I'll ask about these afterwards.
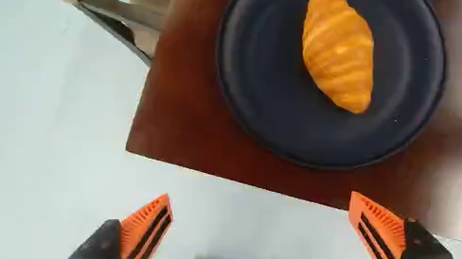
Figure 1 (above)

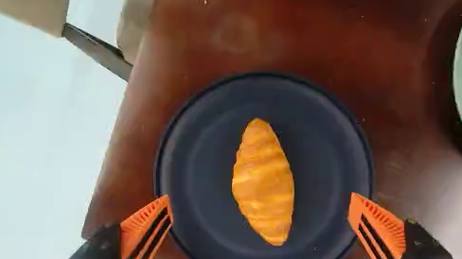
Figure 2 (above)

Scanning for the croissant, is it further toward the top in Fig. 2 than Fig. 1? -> no
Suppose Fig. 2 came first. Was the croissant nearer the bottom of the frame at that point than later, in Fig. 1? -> yes
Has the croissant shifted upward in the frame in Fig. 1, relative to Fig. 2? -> yes
